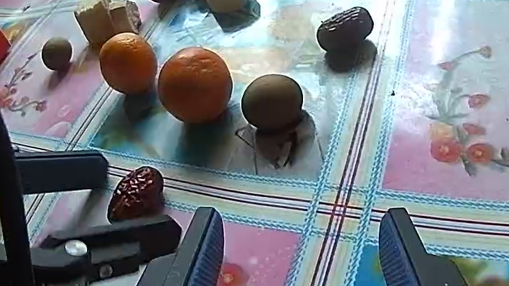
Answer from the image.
> Please tell me the depth of the smooth brown round fruit at pixel (273, 98) as seen from the camera. In centimeters, please. Tell me briefly.
Looks like 18.3 centimetres.
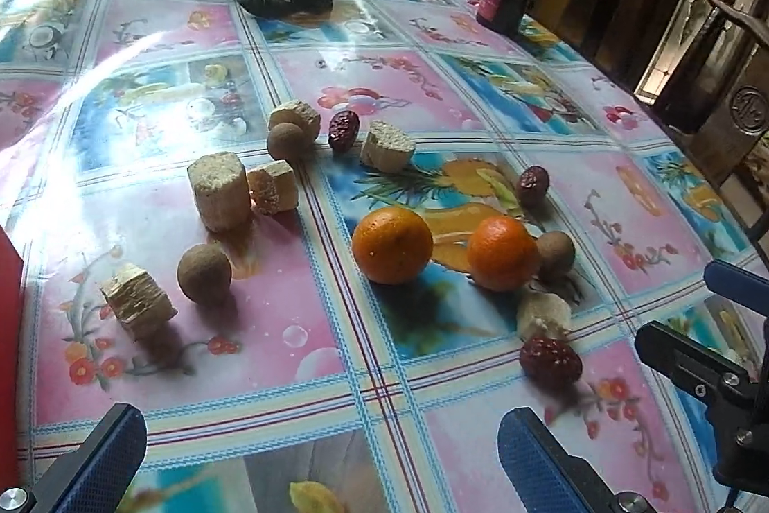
> Please tell me the depth of the tan chunk at pixel (217, 176) as seen from the camera. In centimeters, please. Tell me briefly.
Looks like 18.1 centimetres.
